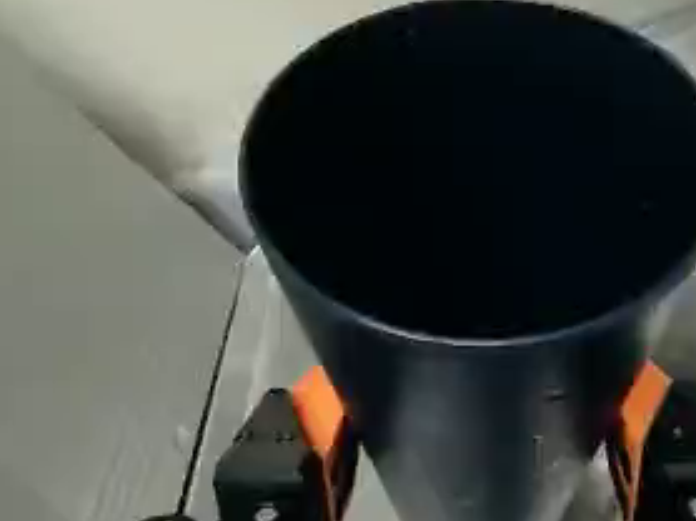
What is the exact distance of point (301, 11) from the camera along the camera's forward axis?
441 millimetres

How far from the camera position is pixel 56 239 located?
422mm

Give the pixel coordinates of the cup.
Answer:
(491, 379)

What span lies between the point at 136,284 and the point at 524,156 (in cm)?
38.2

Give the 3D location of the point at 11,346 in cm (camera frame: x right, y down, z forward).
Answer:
(-18.4, 4.8, 38.3)

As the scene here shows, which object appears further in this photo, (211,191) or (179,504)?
(211,191)

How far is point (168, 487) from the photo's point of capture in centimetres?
44.8

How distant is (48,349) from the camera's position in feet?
1.31

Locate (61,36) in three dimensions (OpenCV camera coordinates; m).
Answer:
(-0.207, -0.166, 0.494)

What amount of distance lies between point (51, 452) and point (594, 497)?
1.333 ft

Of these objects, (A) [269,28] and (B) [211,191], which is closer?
(A) [269,28]

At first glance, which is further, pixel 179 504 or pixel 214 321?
pixel 214 321

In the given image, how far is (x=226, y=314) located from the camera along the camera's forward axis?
1.763 ft

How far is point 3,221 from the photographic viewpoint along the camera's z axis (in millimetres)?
396

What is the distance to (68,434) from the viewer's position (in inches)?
15.69

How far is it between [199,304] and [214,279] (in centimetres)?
2.9

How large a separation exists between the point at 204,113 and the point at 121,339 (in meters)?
0.20

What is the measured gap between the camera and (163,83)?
515 mm
